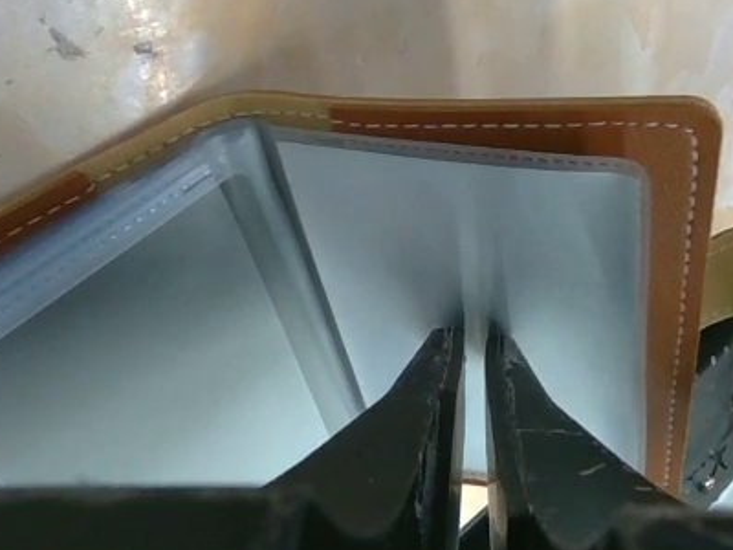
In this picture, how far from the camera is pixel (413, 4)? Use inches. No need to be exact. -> 6 in
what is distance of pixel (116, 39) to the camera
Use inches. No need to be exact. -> 5 in
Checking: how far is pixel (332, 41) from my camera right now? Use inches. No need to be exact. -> 6 in
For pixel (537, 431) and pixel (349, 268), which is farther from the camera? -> pixel (349, 268)
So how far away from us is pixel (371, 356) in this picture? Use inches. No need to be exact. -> 6 in
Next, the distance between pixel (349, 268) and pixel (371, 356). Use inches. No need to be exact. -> 1 in
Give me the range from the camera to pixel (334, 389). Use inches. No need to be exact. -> 7 in
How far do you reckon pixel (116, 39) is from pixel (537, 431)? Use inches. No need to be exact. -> 3 in
